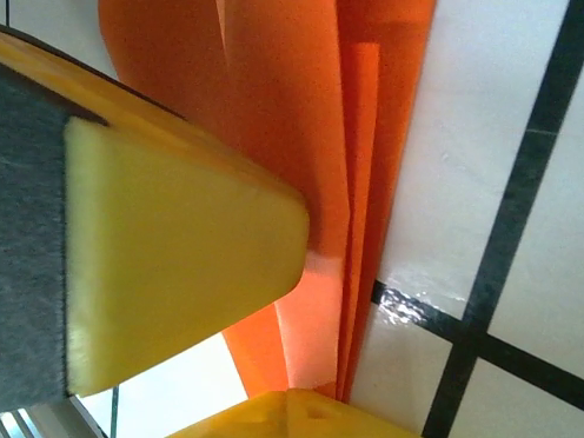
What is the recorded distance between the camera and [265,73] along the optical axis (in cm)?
8.5

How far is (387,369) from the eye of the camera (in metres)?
0.078

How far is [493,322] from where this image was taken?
66mm

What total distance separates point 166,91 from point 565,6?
0.270 feet

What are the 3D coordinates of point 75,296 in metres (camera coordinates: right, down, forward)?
(-0.025, 0.009, 0.053)

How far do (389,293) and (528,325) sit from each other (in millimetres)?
21

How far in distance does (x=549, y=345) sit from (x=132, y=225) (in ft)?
0.182

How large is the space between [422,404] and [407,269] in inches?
0.88

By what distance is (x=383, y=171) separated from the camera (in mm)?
75

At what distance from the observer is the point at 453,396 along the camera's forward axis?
0.232 ft

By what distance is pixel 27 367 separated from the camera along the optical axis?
54 millimetres

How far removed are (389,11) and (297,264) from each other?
4.1 cm

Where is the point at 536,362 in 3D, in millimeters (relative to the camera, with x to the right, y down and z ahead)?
(33, 19, 62)

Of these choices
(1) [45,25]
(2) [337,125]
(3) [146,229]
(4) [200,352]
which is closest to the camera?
(3) [146,229]

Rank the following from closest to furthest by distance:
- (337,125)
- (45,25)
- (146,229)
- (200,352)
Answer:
(146,229)
(337,125)
(200,352)
(45,25)

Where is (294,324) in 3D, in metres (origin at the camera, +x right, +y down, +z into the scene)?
(0.001, 0.020, 0.088)

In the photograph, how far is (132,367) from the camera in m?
0.059

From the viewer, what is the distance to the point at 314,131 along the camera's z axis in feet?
0.264

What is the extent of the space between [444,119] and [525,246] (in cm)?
2.1

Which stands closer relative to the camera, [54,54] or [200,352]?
[54,54]

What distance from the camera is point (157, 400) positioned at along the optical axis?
13.3 centimetres

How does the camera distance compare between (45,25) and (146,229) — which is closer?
(146,229)

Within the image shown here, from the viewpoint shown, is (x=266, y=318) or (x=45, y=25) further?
(x=45, y=25)
